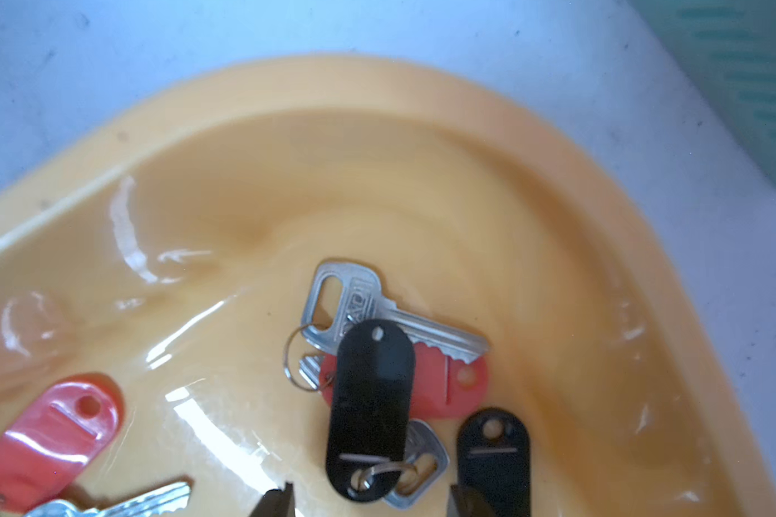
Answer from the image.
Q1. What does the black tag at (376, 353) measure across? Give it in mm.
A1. 21

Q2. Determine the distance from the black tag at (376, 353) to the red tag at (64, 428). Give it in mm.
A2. 95

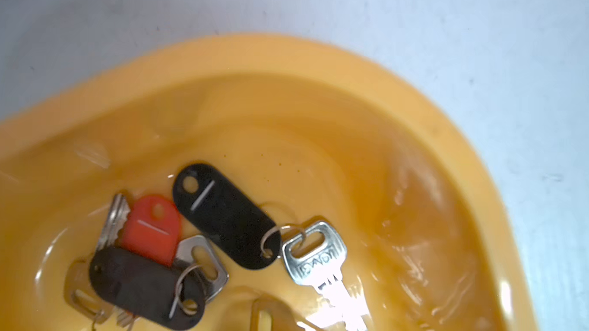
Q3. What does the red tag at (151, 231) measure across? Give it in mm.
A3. 21

